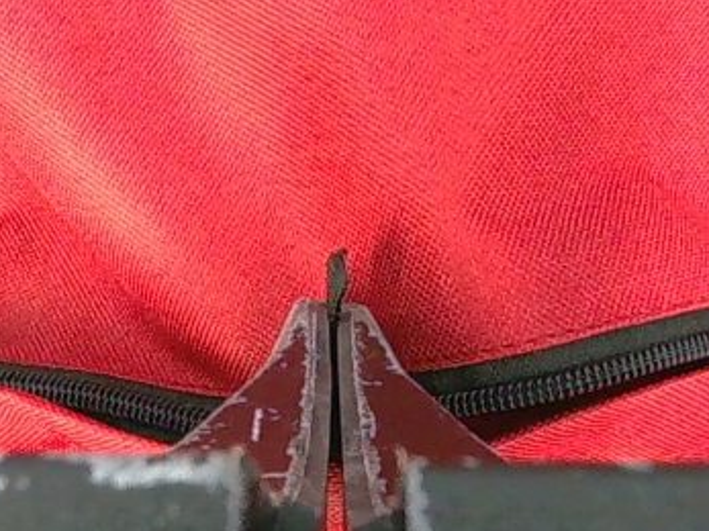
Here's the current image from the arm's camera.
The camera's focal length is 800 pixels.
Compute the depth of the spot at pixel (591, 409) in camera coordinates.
That's 15.8 centimetres.
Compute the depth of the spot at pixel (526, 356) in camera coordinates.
That's 16.2 centimetres.
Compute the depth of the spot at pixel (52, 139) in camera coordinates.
That's 17.0 centimetres.
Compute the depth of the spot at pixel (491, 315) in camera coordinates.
That's 16.2 centimetres.
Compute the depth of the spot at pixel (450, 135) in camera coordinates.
That's 16.3 centimetres.
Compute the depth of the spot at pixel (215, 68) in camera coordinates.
That's 16.6 centimetres.
